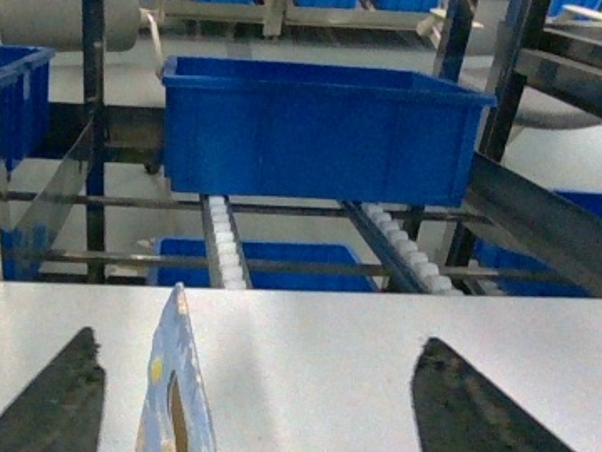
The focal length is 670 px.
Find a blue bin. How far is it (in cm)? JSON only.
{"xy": [256, 128], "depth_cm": 94.0}
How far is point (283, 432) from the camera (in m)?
0.430
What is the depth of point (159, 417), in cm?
29.2
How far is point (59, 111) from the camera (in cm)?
122.4
